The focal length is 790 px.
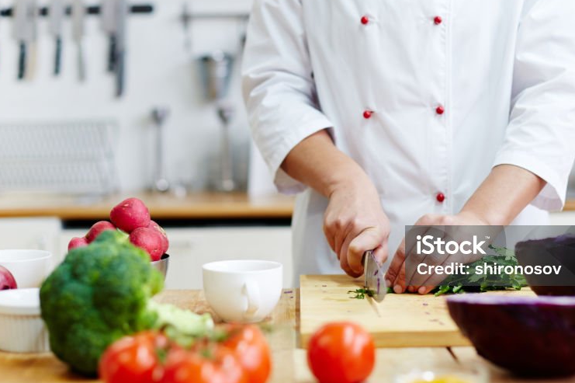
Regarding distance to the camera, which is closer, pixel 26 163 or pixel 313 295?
pixel 313 295

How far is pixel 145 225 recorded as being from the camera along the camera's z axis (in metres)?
1.09

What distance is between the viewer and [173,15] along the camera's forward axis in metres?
2.94

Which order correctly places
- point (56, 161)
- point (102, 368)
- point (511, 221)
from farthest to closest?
point (56, 161) > point (511, 221) > point (102, 368)

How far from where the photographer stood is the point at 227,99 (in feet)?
9.64

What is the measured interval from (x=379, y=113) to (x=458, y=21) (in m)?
0.22

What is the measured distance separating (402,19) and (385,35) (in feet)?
0.14

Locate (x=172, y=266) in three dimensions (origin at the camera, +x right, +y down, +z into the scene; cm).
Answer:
(-34, 22, 240)

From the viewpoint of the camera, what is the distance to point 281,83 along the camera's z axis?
4.79ft

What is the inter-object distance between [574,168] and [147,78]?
63.9 inches

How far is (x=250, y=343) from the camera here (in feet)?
2.35

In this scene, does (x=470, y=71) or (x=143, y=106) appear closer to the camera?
(x=470, y=71)

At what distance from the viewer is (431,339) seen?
911 mm

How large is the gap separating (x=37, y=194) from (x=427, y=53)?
186 cm

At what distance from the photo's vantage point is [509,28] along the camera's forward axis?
54.7 inches

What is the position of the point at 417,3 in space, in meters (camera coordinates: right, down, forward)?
(0.23, -0.34, 1.40)

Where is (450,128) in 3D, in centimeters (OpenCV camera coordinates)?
(29, -11, 141)

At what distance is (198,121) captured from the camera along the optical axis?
9.71 feet

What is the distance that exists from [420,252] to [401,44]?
46 centimetres

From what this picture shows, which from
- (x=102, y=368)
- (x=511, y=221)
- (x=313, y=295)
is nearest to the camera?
(x=102, y=368)

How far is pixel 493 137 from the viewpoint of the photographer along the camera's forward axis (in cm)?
142

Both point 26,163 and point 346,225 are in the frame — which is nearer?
point 346,225

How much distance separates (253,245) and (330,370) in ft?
5.38
